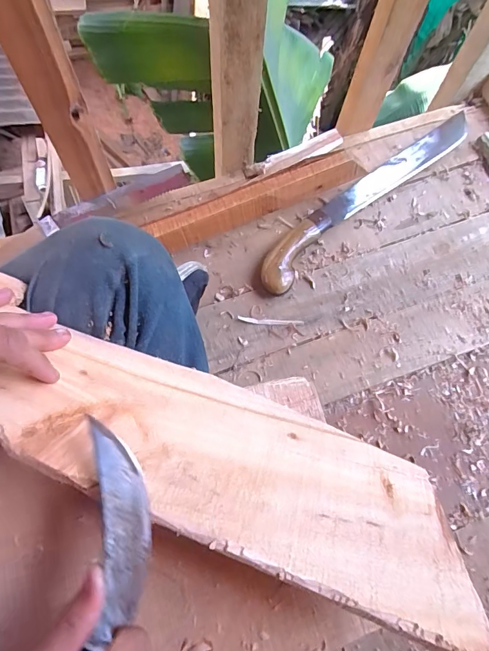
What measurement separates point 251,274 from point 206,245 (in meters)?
0.077

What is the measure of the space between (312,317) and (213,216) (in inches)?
7.36

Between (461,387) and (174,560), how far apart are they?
1.373 ft

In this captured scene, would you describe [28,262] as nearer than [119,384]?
No

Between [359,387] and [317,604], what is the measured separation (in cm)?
27.0

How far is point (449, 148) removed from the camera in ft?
2.072

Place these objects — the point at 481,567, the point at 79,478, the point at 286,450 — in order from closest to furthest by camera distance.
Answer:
the point at 79,478
the point at 286,450
the point at 481,567

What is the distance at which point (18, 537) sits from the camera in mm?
271

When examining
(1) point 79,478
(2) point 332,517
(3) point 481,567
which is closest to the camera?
(1) point 79,478

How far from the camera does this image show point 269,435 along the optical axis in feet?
0.965

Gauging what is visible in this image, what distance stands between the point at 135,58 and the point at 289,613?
2.825 ft

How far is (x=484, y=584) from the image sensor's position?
0.455 metres

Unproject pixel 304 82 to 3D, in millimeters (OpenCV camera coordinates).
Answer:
(153, -625, 1050)

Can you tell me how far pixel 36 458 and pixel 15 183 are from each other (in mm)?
1673

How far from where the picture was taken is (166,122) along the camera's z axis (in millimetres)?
1001

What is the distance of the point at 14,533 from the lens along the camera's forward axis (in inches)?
10.70

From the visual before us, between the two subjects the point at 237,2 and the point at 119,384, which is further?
the point at 237,2

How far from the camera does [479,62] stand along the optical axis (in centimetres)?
61.8

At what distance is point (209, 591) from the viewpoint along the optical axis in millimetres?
290

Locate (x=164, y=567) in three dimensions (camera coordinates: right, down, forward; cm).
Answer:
(-5.5, 16.7, 28.2)

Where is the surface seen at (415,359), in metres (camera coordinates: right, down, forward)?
(0.224, 0.045, 0.537)

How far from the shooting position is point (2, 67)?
1.707m

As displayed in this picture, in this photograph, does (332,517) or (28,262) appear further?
(28,262)
